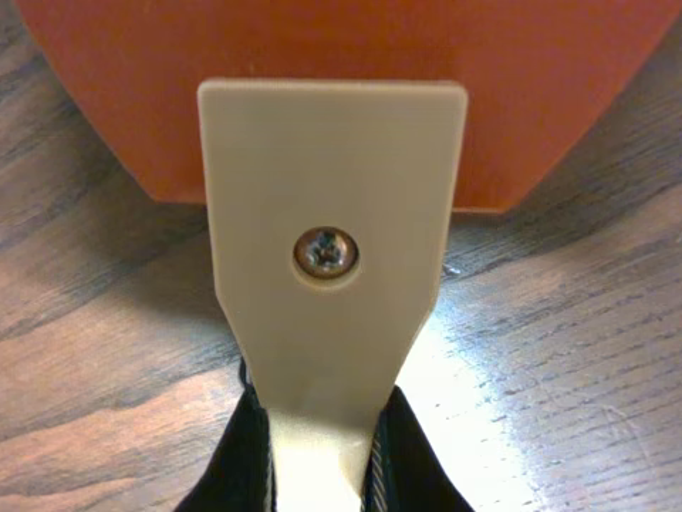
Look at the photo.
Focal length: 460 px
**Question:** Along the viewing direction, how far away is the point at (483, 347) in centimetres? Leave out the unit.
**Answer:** 9.4

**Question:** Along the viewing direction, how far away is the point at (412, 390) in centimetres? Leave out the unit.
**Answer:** 9.9

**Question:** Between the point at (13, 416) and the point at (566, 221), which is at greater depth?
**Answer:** point at (13, 416)

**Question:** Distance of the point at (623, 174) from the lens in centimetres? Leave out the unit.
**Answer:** 7.8

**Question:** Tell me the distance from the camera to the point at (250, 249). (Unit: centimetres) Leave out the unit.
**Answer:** 6.2

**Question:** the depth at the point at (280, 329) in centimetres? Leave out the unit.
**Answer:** 6.8

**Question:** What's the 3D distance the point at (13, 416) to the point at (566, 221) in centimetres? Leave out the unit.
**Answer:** 12.6

